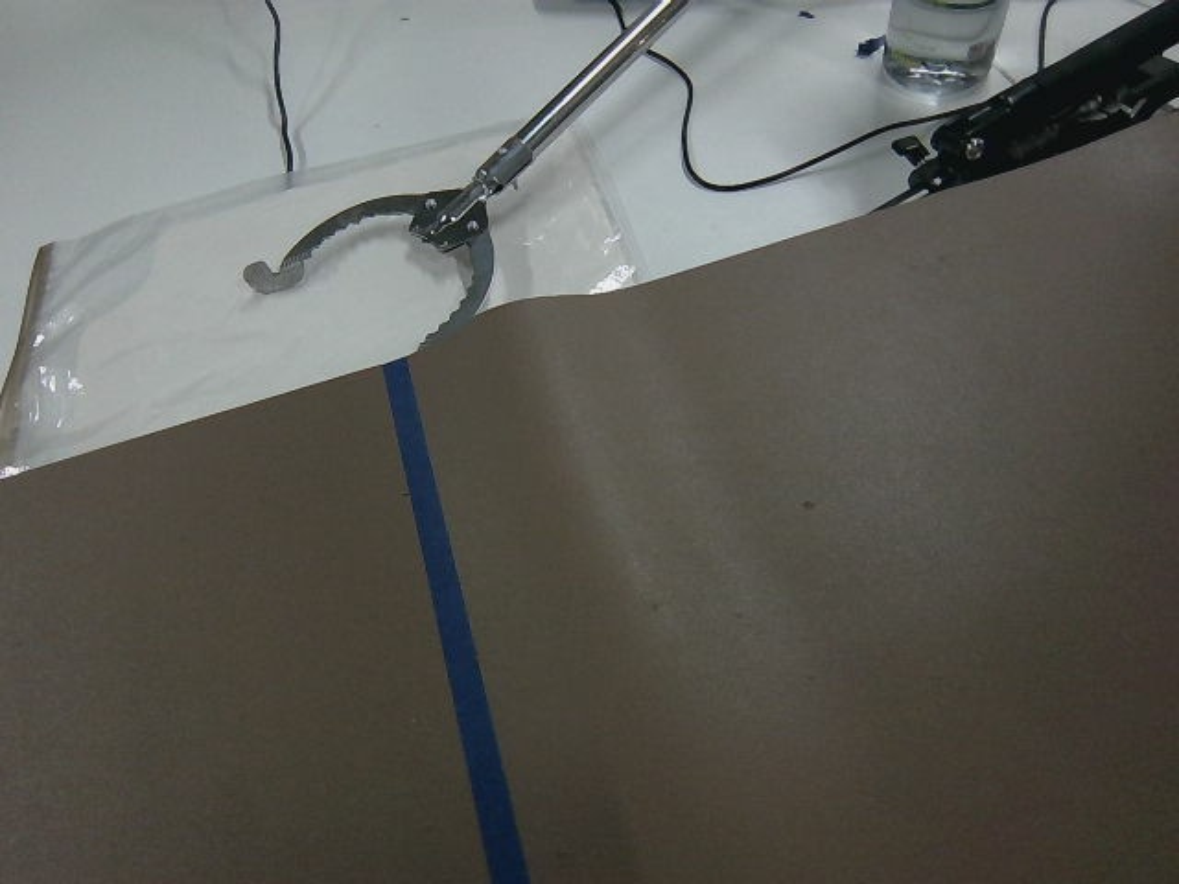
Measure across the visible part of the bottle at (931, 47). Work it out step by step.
Actual size ≈ 6.5 cm
Endpoints: (887, 47), (993, 47)
Size in pixels = 993 - 887 = 106 px
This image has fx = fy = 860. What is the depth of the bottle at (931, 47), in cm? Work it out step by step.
Distance from the camera = focal length × actual size / size in pixels = 860 × 6.5 / 106 = 52.7 cm
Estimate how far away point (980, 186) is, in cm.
35.4
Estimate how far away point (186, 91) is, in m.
0.666
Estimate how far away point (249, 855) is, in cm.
24.2
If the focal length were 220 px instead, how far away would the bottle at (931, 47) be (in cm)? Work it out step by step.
Distance from the camera = focal length × actual size / size in pixels = 220 × 6.5 / 106 = 13.5 cm
